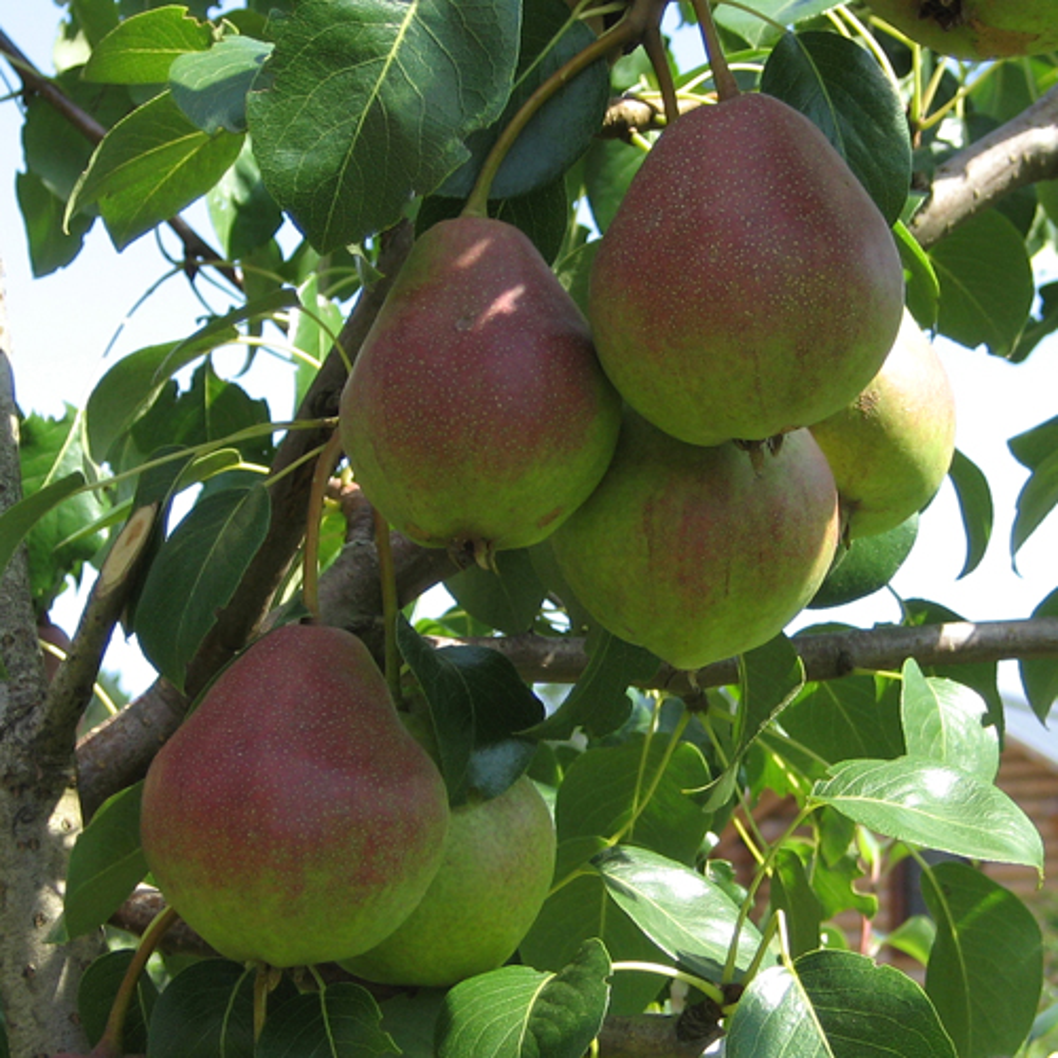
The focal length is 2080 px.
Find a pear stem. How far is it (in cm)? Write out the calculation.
Location: (388, 604)
Opposite edges: (375, 511), (398, 705)
Apparent span = √((398 − 375)² + (705 − 511)²) = 195 px
Real span ≈ 5.1 cm
Depth = focal length × real span ÷ apparent span = 2080 × 5.1 ÷ 195 = 54.4 cm
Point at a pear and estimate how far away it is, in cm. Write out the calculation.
Location: (745, 278)
Opposite edges: (716, 443), (767, 96)
Apparent span = √((767 − 716)² + (443 − 96)²) = 351 px
Real span ≈ 7.8 cm
Depth = focal length × real span ÷ apparent span = 2080 × 7.8 ÷ 351 = 46.2 cm
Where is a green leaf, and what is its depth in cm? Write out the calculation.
Location: (934, 809)
Opposite edges: (817, 783), (1042, 843)
Apparent span = √((1042 − 817)² + (843 − 783)²) = 233 px
Real span ≈ 5.9 cm
Depth = focal length × real span ÷ apparent span = 2080 × 5.9 ÷ 233 = 52.7 cm
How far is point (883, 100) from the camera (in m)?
0.534
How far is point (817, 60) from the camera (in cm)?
54.1
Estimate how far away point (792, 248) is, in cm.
45.5
